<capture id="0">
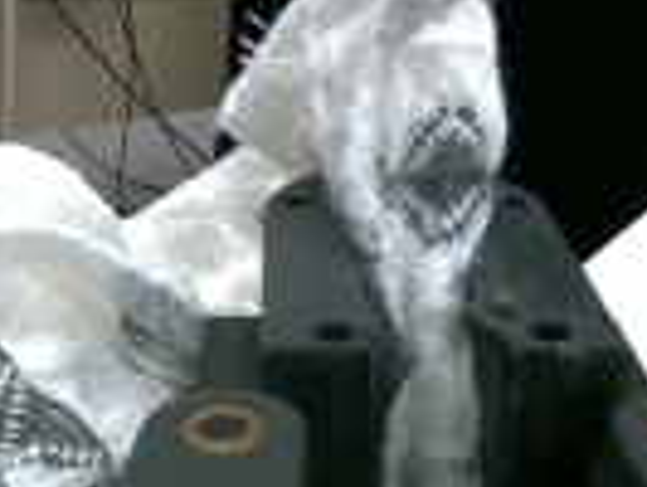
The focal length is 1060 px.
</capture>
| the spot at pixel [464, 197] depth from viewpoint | 9cm. |
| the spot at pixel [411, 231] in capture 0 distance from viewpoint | 9cm. |
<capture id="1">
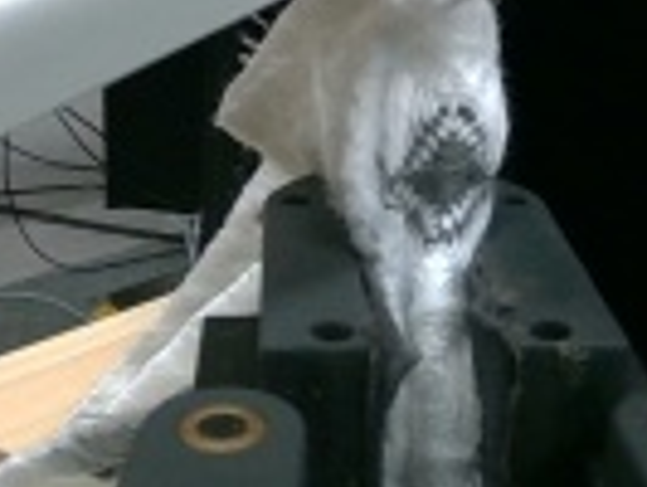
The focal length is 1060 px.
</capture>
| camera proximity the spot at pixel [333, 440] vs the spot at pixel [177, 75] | The spot at pixel [333, 440]. |
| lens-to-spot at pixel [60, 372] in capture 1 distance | 58cm. |
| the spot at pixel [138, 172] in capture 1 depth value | 166cm. |
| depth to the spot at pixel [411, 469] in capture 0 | 9cm. |
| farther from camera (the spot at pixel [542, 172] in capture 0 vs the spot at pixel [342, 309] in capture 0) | The spot at pixel [542, 172] in capture 0. |
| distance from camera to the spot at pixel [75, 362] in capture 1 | 59cm. |
